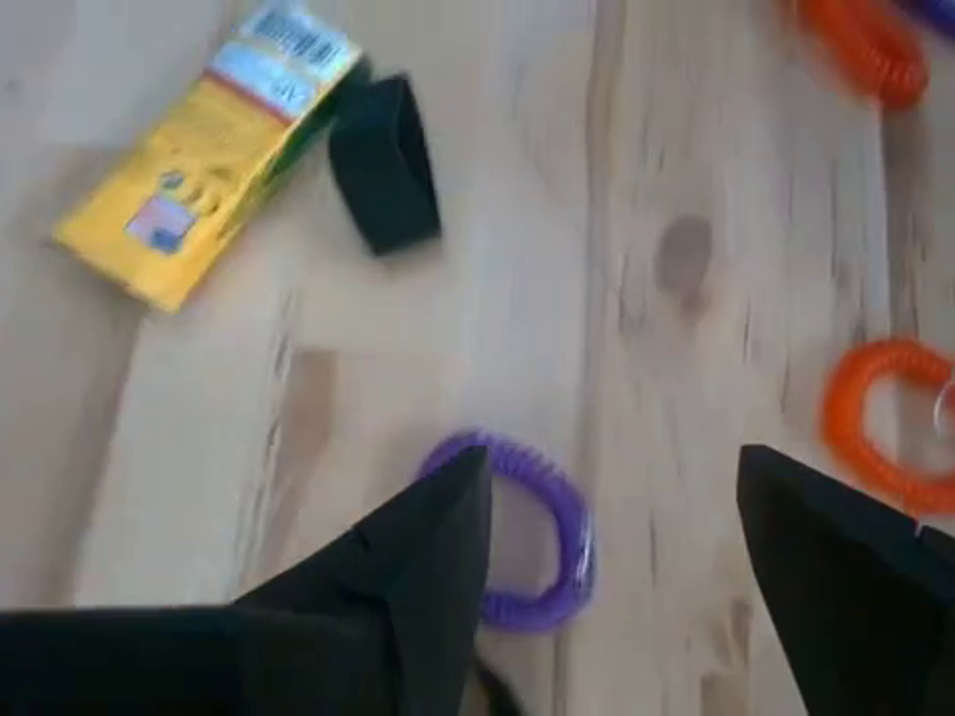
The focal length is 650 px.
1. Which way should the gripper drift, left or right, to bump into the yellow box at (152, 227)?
left
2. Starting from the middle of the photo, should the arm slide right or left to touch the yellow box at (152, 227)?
left
